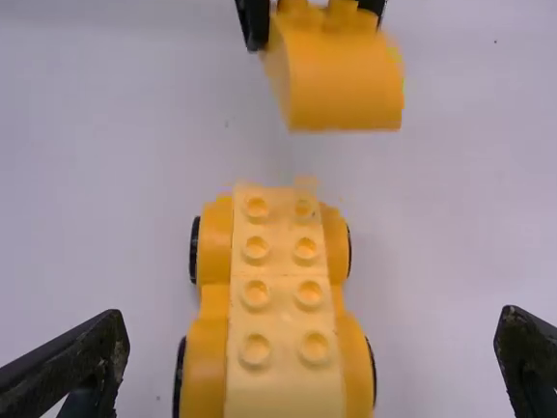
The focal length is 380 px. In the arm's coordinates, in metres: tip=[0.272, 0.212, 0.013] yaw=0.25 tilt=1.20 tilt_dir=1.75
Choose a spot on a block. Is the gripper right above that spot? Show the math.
Block: pixel (343, 74)
Going straight down, the gripper lands at: (304, 349)
Offset right in the picture ≈ 0.000 m
Offset up in the picture ≈ 0.049 m
Picture right, in the arm's axes = (cos(yaw), sin(yaw)) = (cos(0.25), sin(0.25)) = (0.969, 0.247)
Picture up, in the arm's axes = (-sin(yaw), cos(yaw)) = (-0.247, 0.969)
Move = offset right × picture right + offset up × picture up = 0.000 × (0.969, 0.247) + 0.049 × (-0.247, 0.969) = (-0.012, 0.047) m
New position = tip + move = (0.272, 0.212) + (-0.012, 0.047) = (0.260, 0.259) m
Length of the move = √((-0.012)² + 0.047²) = 0.049 m
Lined up (within 0.02 m)? 0.049 ≥ 0.02, so no
